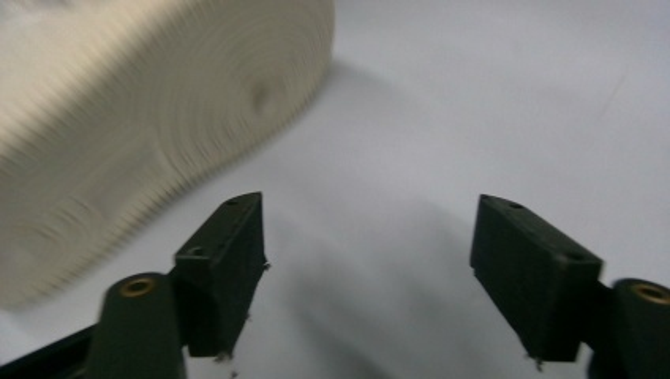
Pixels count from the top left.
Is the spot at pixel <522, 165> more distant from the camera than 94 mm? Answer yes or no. Yes
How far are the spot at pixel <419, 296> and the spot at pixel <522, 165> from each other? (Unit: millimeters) Approx. 79 mm
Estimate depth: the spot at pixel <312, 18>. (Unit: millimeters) Approx. 137 mm
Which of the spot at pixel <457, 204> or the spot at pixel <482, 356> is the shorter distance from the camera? The spot at pixel <482, 356>
